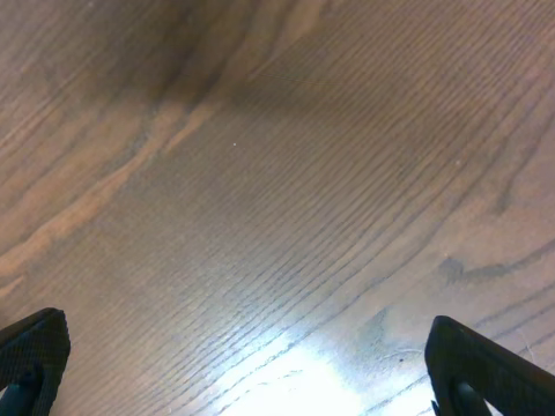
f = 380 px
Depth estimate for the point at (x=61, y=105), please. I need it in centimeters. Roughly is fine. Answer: 26
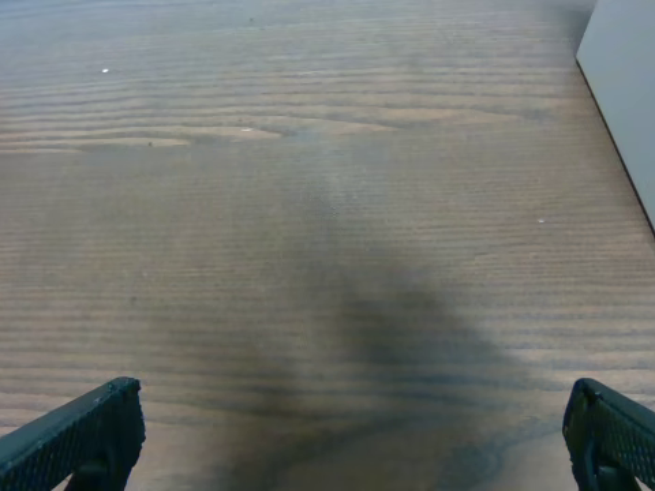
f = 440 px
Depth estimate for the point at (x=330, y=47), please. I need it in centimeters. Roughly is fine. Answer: 35
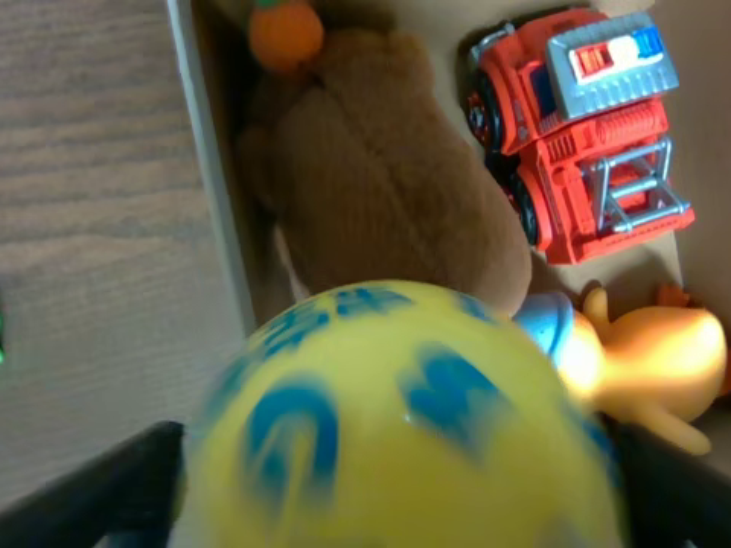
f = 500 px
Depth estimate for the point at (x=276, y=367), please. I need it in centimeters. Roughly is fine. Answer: 8
